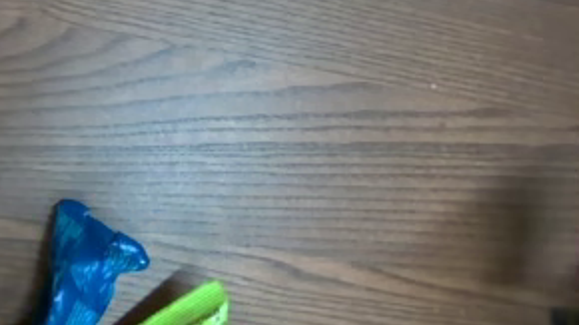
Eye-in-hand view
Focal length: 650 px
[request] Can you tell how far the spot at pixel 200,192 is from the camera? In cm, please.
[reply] Depth: 40.6 cm.
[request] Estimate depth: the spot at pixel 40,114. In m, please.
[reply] Maybe 0.371 m.
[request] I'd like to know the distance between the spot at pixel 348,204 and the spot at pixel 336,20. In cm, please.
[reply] Looks like 12.1 cm.
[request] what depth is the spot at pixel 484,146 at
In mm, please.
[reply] Around 478 mm.
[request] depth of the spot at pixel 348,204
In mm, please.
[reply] It's roughly 442 mm from the lens.
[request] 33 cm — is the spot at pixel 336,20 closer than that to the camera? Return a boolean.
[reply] False
